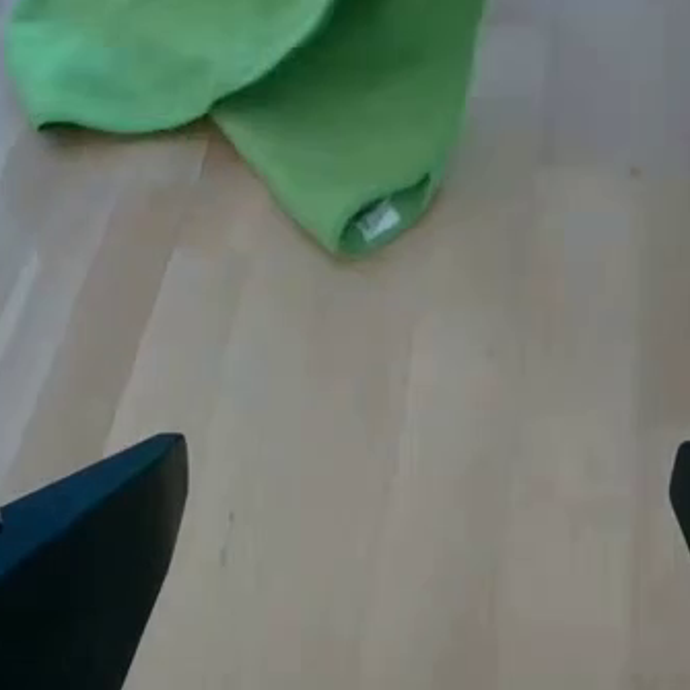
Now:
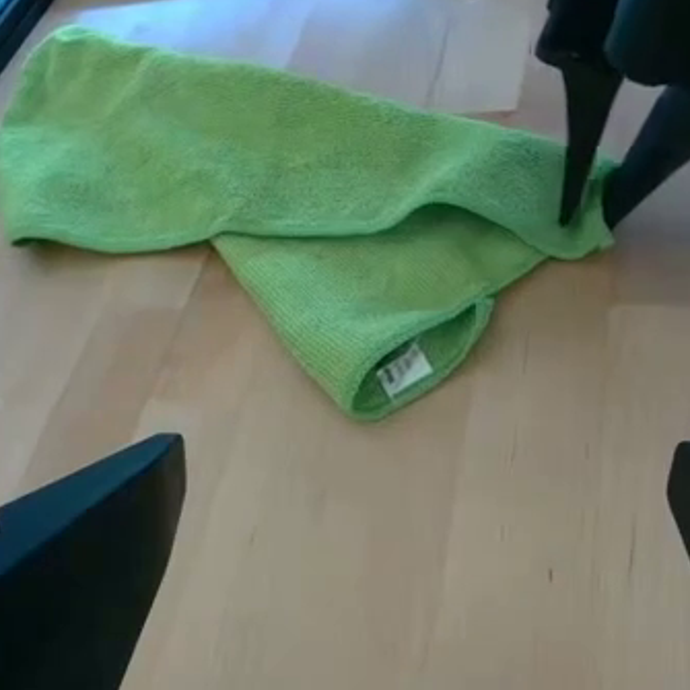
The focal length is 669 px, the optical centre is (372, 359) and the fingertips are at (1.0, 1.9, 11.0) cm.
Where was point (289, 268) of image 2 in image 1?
[282, 140]
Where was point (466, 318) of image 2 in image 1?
[424, 184]
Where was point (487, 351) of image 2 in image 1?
[442, 200]
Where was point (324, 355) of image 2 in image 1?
[313, 212]
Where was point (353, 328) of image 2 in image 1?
[336, 187]
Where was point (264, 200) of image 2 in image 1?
[257, 76]
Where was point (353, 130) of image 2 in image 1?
[328, 4]
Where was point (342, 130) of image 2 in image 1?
[319, 5]
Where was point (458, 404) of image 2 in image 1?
[419, 245]
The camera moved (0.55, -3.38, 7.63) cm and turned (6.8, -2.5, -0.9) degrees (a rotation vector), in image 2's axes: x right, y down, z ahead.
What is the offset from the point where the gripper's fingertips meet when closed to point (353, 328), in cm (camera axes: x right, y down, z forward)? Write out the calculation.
In image 1: (336, 187)
Lens distortion: small
With the camera's turn undone = (336, 187) rotated by (-6.8, 2.5, 0.9) degrees = (368, 269)
Shift in y = 269 − 328 = -59 px
Pixels from centre = 269 − 359 = -90 px
Depth = (focal length × move down − pixels from centre × move ahead) / shift = (669 × (-3.38) − (-90) × 7.63) / (-59) = (-2261.22 − (-686.7)) / (-59) = -1574.52 / (-59) = 26.7 cm
Right of the camera = (x − centre x) × depth / focal length = (353 − 372) × 26.7 / 669 = -0.8 cm
Down from the camera = (y − centre y) × depth / focal length = (328 − 359) × 26.7 / 669 = -1.2 cm
From the fingertips = (right, down, depth) − fingertips = (-0.8, -1.2, 26.7) − (1.0, 1.9, 11.0) = (-1.8, -3.1, 15.7) cm
Between the fingers? no
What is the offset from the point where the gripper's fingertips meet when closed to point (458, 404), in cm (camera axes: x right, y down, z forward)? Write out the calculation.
In image 1: (419, 245)
Lens distortion: small
With the camera's turn undone = (419, 245) rotated by (-6.8, 2.5, 0.9) degrees = (449, 326)
Shift in y = 326 − 404 = -78 px
Pixels from centre = 326 − 359 = -33 px
Depth = (focal length × move down − pixels from centre × move ahead) / shift = (669 × (-3.38) − (-33) × 7.63) / (-78) = (-2261.22 − (-251.79)) / (-78) = -2009.43 / (-78) = 25.8 cm
Right of the camera = (x − centre x) × depth / focal length = (458 − 372) × 25.8 / 669 = 3.3 cm
Down from the camera = (y − centre y) × depth / focal length = (404 − 359) × 25.8 / 669 = 1.7 cm
From the fingertips = (right, down, depth) − fingertips = (3.3, 1.7, 25.8) − (1.0, 1.9, 11.0) = (2.3, -0.2, 14.8) cm
Between the fingers? no
